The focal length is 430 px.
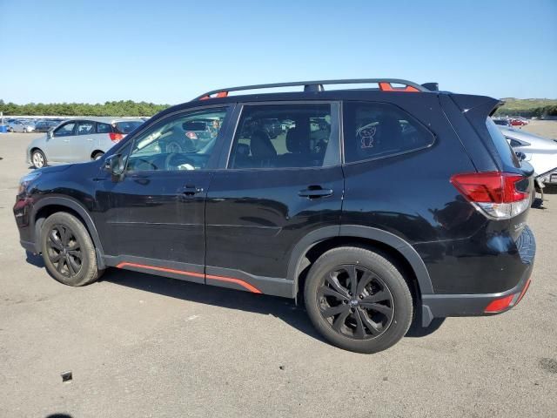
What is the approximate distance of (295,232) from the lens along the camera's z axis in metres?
3.09

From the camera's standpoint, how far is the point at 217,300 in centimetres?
409

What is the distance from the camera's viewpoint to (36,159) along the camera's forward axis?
13719mm

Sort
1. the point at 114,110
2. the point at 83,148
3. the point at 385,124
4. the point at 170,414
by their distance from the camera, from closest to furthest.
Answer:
the point at 170,414 < the point at 385,124 < the point at 83,148 < the point at 114,110

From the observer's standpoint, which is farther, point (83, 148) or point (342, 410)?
point (83, 148)

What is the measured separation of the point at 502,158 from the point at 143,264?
296cm

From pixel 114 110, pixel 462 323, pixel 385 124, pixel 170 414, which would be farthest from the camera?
pixel 114 110

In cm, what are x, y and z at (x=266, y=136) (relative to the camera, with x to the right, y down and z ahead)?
(-9, -57, 341)

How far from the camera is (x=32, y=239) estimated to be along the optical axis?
4.47m

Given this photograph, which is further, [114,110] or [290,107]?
[114,110]

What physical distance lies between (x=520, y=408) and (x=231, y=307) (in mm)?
2325

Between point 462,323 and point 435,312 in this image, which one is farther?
point 462,323

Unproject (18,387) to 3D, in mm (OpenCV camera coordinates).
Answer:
(-1633, 1125, 2715)

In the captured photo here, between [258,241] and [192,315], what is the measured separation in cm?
104

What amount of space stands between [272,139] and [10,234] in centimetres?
492

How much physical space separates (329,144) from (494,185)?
1117 millimetres

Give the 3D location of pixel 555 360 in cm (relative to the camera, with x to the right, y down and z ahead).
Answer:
(193, 106, 301)

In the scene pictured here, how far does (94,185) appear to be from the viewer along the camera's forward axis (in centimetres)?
395

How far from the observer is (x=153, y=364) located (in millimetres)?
2996

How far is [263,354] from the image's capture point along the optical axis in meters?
3.13

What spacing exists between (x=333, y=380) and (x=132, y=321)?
180 cm

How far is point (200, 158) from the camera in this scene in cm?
360

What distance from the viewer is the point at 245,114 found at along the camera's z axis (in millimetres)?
3469
